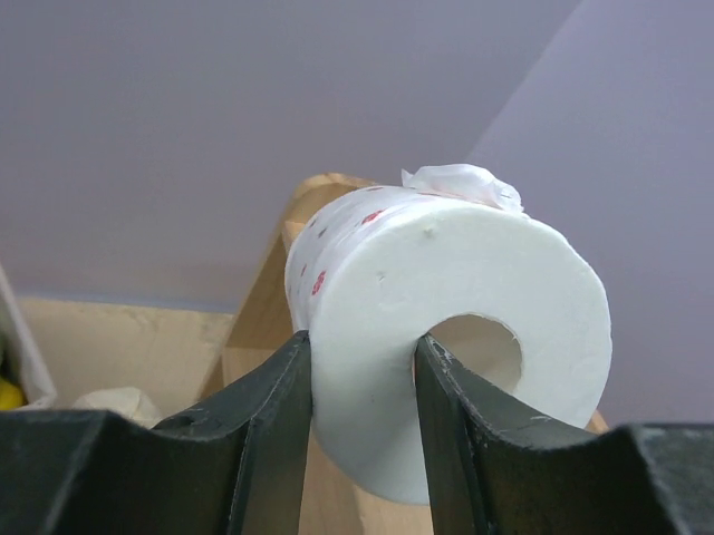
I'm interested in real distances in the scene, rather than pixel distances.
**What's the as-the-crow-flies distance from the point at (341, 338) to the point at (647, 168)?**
0.474 m.

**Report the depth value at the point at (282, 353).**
0.109 m.

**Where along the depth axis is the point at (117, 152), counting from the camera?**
0.562 m.

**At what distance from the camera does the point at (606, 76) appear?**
0.509 m.

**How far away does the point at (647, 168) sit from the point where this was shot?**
0.464 m.

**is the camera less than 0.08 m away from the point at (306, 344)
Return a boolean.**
False

